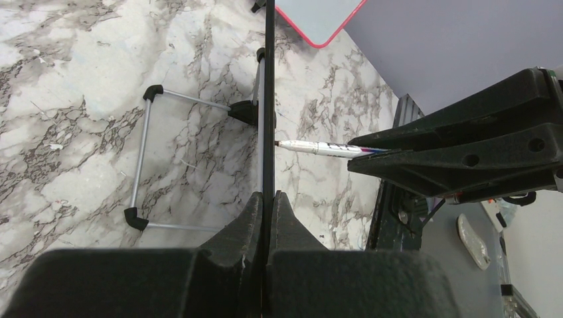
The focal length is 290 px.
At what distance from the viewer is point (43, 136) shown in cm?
24.3

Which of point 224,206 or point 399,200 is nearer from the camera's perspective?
point 224,206

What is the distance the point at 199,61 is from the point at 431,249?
1.896 feet

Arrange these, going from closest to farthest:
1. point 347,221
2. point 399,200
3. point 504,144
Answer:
point 504,144 → point 347,221 → point 399,200

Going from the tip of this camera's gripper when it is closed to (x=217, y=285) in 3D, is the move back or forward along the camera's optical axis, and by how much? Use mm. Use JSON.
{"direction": "back", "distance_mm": 105}

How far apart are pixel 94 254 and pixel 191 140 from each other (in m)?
0.31

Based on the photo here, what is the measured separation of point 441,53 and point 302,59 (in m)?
0.40

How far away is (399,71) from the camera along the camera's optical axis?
0.77m

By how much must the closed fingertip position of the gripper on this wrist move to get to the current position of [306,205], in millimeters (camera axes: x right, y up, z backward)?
(39, -44, -269)

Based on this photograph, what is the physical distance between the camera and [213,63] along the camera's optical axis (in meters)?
0.40

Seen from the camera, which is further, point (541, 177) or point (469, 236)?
point (469, 236)

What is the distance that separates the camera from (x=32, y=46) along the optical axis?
0.26 metres

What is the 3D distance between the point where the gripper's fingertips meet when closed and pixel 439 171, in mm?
138

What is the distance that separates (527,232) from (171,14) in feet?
4.00

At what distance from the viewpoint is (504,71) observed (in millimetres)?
685

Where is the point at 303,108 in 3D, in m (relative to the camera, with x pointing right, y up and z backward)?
(0.033, 0.091, -0.491)

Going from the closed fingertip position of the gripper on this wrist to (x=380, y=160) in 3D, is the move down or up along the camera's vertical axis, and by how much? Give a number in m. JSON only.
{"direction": "up", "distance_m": 0.020}

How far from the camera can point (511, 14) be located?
1.988 feet

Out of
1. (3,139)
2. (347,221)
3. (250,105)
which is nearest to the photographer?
(3,139)

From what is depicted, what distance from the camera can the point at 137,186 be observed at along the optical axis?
27.7 centimetres

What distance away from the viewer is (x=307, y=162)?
45.0 centimetres

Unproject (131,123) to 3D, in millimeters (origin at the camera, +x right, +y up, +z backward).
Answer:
(-158, 40, -295)

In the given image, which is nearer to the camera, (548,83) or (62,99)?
(548,83)

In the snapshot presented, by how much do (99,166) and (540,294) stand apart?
46.51 inches

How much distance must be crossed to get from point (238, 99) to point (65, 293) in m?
0.39

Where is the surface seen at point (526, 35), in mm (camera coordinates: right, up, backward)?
(531, 279, -622)

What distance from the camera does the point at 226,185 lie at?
34.3 cm
